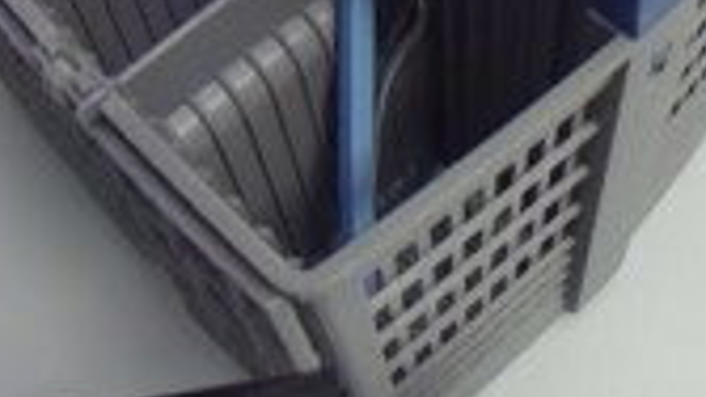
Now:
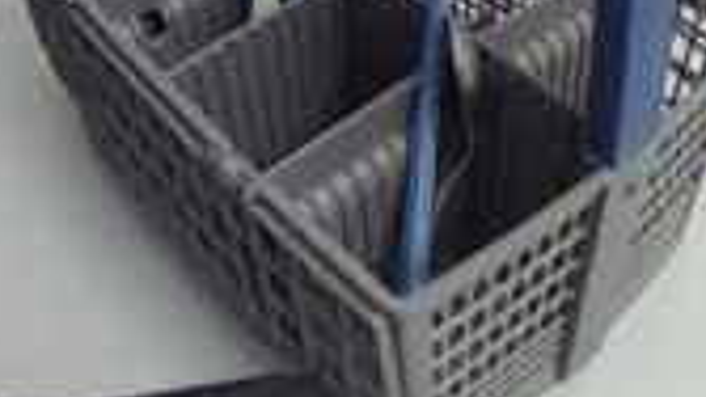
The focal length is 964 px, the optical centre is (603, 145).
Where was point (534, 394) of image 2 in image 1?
[538, 331]
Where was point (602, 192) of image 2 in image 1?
[618, 72]
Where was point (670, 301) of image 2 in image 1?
out of view
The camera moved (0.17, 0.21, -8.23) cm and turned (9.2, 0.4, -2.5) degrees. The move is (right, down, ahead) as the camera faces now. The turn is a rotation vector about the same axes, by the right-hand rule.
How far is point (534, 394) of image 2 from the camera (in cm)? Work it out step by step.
Same point in image 1: (538, 331)
Lens distortion: small
With the camera's turn undone = (538, 331) rotated by (-9.2, -0.4, 2.5) degrees = (516, 495)
Disparity in y = 495 - 394 = 101 px
Pixels from centre = 495 - 145 = 350 px
Depth = (focal length * move down - pixels from centre * move ahead) / disparity = (964 * 0.21 - 350 * (-8.23)) / 101 = (202.44 - (-2880.5)) / 101 = 3082.94 / 101 = 30.5 cm
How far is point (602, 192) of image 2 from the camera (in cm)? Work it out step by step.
Same point in image 1: (618, 72)
Lens distortion: small
With the camera's turn undone = (618, 72) rotated by (-9.2, -0.4, 2.5) degrees = (611, 228)
Disparity in y = 228 - 192 = 36 px
Pixels from centre = 228 - 145 = 83 px
Depth = (focal length * move down - pixels from centre * move ahead) / disparity = (964 * 0.21 - 83 * (-8.23)) / 36 = (202.44 - (-683.09)) / 36 = 885.53 / 36 = 24.6 cm
